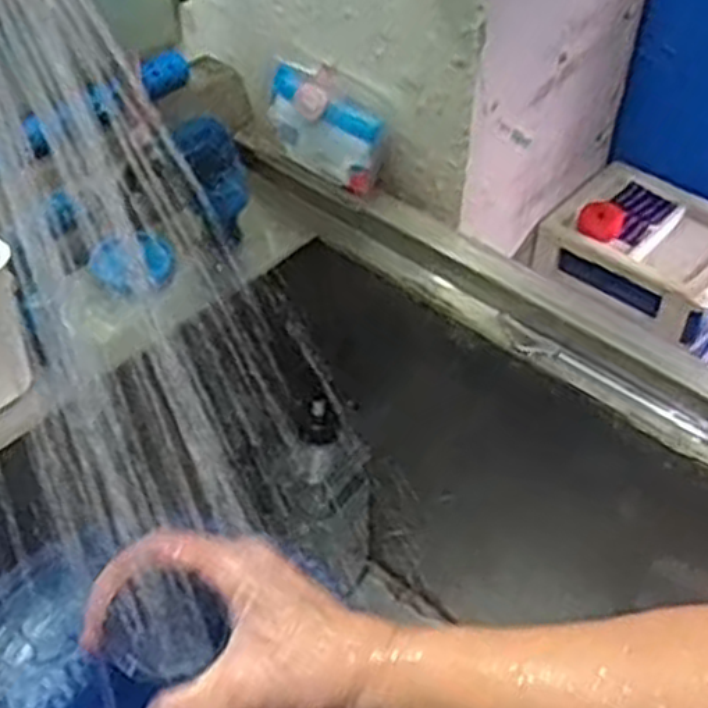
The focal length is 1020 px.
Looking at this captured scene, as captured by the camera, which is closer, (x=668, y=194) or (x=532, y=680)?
(x=532, y=680)

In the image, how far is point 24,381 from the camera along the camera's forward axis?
666 mm

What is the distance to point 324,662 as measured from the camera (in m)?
0.43

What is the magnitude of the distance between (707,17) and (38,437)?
0.63 meters

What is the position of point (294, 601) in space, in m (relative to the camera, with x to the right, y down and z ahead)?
(-0.026, 0.106, 0.437)

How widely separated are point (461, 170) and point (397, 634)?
40.4cm

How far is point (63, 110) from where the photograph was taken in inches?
24.90

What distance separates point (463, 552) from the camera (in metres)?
0.94

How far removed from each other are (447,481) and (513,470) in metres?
0.06

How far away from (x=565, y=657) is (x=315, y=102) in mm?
477

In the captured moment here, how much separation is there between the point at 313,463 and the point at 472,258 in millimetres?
226

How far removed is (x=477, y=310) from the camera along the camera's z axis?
28.58 inches

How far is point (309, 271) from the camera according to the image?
805 mm

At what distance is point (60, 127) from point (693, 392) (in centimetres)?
43.1

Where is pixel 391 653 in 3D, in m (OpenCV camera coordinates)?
(0.016, 0.127, 0.434)

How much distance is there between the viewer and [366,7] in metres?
0.72

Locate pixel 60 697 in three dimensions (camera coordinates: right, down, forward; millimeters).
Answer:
(-142, 166, 492)

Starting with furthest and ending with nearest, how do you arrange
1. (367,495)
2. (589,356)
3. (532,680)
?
1. (367,495)
2. (589,356)
3. (532,680)

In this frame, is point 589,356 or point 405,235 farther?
point 405,235

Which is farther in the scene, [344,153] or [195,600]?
[344,153]

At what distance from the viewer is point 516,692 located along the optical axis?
41.0 centimetres

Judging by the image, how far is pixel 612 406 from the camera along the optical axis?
668 mm

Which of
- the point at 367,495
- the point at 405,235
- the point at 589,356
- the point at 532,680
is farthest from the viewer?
the point at 367,495
